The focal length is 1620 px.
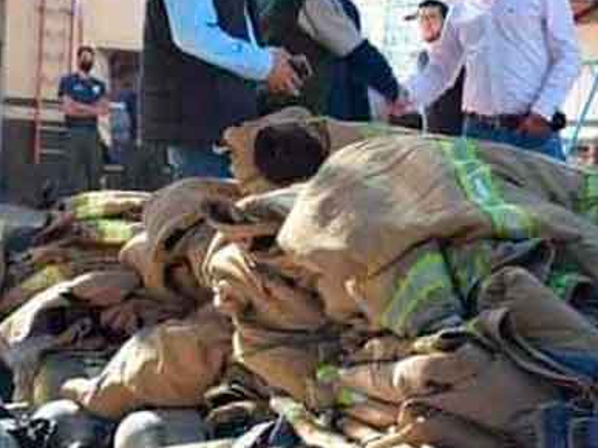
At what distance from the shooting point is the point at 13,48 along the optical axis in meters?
21.8

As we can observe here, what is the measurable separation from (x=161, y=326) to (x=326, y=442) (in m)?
1.10

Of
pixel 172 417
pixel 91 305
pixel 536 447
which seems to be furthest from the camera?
pixel 91 305

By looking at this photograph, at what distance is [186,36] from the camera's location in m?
5.85

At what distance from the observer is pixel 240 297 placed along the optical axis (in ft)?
15.9

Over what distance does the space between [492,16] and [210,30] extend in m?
1.54

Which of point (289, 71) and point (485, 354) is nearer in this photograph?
point (485, 354)

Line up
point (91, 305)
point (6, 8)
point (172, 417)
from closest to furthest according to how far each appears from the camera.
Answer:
point (172, 417), point (91, 305), point (6, 8)

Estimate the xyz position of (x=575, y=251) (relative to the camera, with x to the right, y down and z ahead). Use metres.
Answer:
(0.77, 0.07, 4.49)

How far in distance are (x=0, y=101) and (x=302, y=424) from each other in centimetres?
1784

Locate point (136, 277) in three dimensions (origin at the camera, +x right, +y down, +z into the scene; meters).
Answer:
(-0.57, 0.19, 5.80)

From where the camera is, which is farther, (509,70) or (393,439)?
(509,70)

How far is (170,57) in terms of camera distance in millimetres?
6074

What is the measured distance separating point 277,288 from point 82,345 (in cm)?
124

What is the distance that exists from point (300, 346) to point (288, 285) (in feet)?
0.61

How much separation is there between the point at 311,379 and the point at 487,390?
2.73 feet

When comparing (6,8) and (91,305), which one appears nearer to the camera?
(91,305)

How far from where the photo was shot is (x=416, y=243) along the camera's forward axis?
431cm

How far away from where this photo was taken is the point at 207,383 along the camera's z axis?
5.09 metres

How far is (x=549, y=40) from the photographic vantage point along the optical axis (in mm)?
6826

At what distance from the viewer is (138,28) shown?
73.7ft

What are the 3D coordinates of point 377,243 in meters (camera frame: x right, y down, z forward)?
(0.21, 0.05, 4.31)

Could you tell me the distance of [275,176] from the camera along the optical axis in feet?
17.4
